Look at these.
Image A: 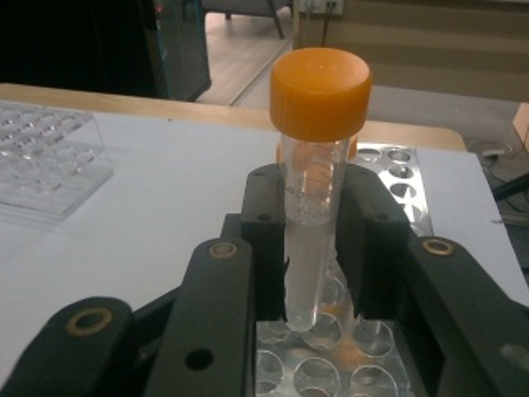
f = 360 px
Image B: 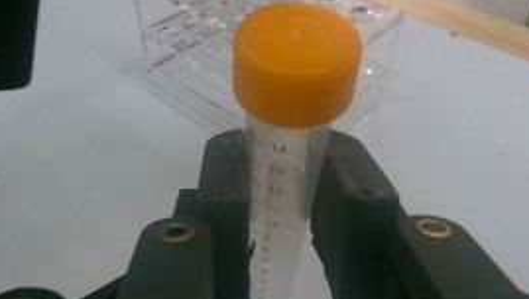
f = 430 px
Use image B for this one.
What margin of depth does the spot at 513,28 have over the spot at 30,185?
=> It's 19.0 centimeters farther away.
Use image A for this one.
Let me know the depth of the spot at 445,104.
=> Roughly 213.4 centimeters.
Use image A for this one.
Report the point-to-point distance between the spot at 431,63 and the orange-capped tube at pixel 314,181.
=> About 151.7 centimeters apart.
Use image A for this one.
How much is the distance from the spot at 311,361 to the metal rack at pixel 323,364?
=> Around 0.5 centimeters, point to point.
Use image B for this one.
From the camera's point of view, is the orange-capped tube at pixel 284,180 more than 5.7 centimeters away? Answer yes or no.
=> yes
